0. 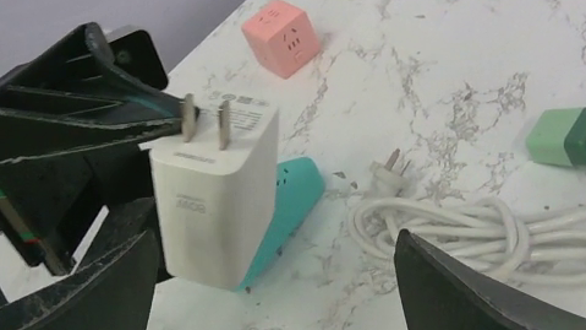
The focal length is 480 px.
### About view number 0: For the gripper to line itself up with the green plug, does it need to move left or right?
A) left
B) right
B) right

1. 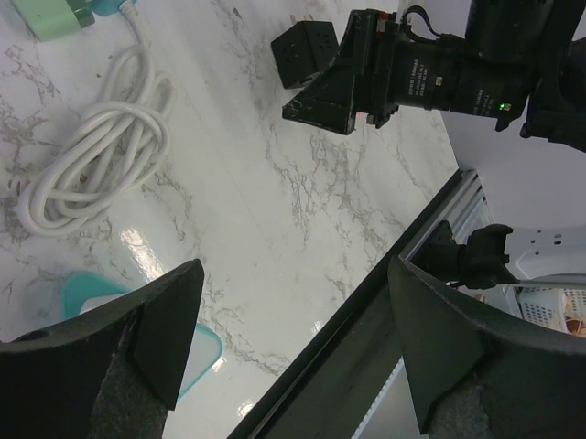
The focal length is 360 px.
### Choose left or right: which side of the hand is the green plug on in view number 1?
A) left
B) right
A) left

